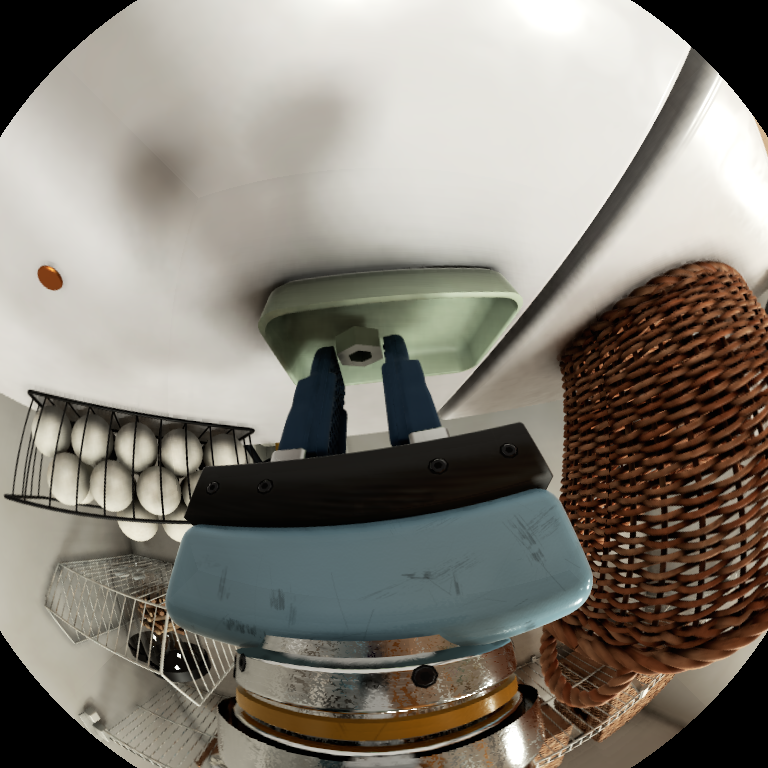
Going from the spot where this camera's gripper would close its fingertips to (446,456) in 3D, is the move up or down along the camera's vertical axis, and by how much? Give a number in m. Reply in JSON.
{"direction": "down", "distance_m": 0.029}

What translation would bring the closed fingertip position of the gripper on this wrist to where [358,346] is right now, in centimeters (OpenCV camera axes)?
(-0.1, -0.7, -1.7)

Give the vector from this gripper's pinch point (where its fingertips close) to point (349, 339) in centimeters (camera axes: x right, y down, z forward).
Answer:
(-0.6, -1.0, -1.6)

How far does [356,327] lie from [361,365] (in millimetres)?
26

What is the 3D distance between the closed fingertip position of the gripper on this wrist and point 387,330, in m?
0.040

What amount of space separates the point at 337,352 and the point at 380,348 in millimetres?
22

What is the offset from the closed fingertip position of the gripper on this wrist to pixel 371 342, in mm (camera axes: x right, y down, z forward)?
(5, -9, -15)

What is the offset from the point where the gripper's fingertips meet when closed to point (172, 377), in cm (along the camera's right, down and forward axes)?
(-17.6, 0.6, 4.1)

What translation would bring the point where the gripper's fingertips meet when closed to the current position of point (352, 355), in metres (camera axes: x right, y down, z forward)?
(-0.006, -0.004, -0.002)

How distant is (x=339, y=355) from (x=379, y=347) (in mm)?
21

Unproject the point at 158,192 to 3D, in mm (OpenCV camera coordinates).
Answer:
(-86, -73, 61)

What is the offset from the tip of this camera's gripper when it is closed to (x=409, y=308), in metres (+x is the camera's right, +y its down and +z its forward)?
(0.027, -0.033, 0.008)

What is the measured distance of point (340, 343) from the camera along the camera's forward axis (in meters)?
0.140

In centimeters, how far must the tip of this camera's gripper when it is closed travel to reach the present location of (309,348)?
5.5

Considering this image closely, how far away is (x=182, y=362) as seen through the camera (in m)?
0.176

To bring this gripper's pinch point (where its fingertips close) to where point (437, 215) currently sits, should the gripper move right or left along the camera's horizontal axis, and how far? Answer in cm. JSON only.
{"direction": "right", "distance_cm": 3.5}

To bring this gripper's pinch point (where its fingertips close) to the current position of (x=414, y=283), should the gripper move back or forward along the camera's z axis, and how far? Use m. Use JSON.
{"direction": "back", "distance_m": 0.030}

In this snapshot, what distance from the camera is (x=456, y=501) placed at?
5.2cm

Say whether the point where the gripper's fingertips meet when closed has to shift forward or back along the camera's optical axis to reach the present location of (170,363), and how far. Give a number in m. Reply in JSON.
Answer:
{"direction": "forward", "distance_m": 0.021}

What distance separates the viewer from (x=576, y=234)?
0.364ft
